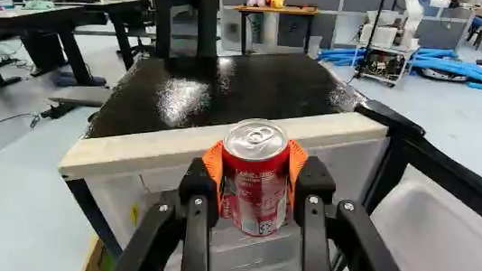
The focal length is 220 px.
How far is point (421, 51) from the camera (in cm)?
299.8
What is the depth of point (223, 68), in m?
0.519
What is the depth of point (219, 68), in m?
0.518
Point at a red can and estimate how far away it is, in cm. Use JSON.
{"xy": [256, 149], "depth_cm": 17.0}
